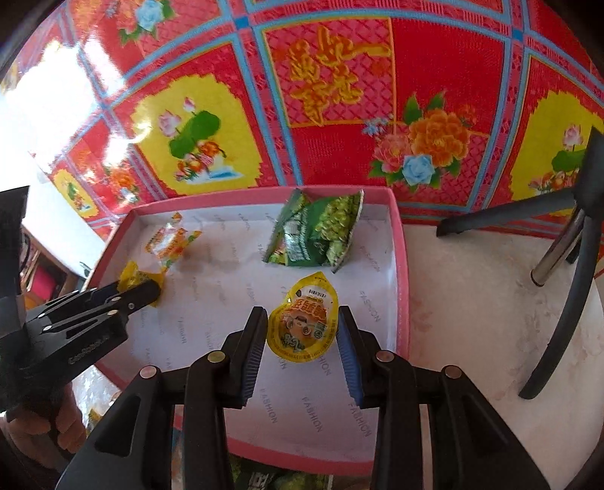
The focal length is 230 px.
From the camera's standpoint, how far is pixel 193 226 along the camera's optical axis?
21.3 cm

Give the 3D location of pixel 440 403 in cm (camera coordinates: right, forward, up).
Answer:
(4.5, 5.4, -4.9)

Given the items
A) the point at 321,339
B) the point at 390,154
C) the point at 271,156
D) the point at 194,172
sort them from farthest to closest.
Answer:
the point at 194,172 → the point at 271,156 → the point at 390,154 → the point at 321,339

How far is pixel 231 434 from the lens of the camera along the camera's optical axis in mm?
104

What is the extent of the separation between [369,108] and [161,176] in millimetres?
187

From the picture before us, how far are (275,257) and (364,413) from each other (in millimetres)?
119

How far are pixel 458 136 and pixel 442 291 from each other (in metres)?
0.102

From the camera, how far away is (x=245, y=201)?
18.8 centimetres

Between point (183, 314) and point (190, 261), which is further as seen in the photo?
point (190, 261)

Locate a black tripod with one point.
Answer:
(566, 241)

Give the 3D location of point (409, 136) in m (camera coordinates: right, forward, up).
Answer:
(0.064, 0.116, 0.070)

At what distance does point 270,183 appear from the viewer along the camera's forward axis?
172 mm

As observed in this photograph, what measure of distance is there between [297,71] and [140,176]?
0.610 feet

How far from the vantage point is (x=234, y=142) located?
14.4 cm

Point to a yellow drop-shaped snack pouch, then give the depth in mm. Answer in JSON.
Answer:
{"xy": [304, 320], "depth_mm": 112}

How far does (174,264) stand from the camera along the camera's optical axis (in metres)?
0.190

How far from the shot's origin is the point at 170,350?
14.3cm

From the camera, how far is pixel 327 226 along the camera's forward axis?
0.470 ft

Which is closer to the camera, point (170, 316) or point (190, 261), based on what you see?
point (170, 316)

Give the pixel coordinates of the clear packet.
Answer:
(170, 238)
